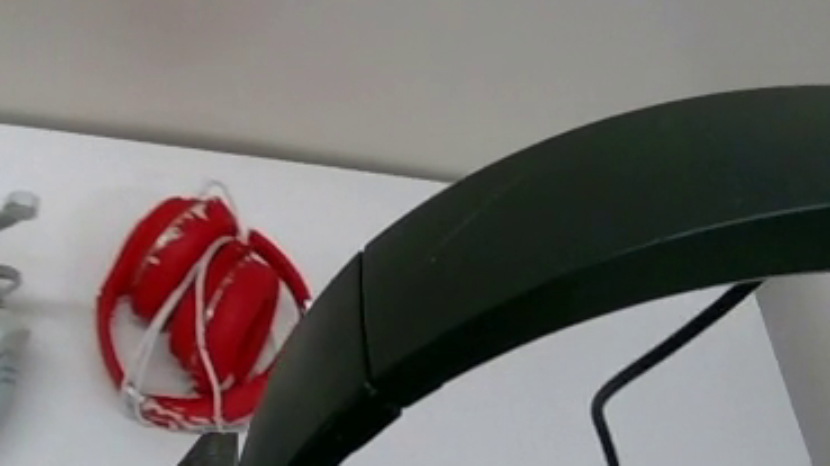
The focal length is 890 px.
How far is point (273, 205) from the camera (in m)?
0.693
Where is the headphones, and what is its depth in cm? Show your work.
Pixel: (199, 275)
Edges: (142, 419), (240, 227)
Span in the image = sqrt((240 - 142)**2 + (419 - 227)**2) = 216 px
True span ~ 14.4 cm
Distance = focal length * true span / span in the image = 890 * 14.4 / 216 = 59.3 cm
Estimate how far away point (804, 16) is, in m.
0.607
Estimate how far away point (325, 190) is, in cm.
71.8
